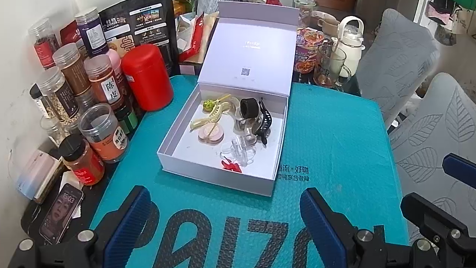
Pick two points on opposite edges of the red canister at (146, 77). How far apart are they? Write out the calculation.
Actual size: about 9.5 cm
Edge pixels: (129, 85), (166, 70)
Size in pixels = sqrt((166 - 129)^2 + (85 - 70)^2) = 40 px
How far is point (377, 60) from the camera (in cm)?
79.0
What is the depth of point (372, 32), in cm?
245.1
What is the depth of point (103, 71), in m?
0.406
